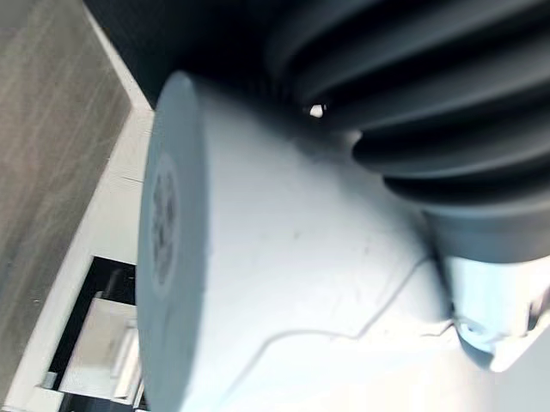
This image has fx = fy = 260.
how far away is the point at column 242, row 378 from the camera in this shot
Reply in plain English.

Depth: 5.5 cm.

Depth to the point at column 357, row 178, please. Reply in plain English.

Around 6.7 cm.

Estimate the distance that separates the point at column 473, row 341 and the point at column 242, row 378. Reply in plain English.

~7.3 cm

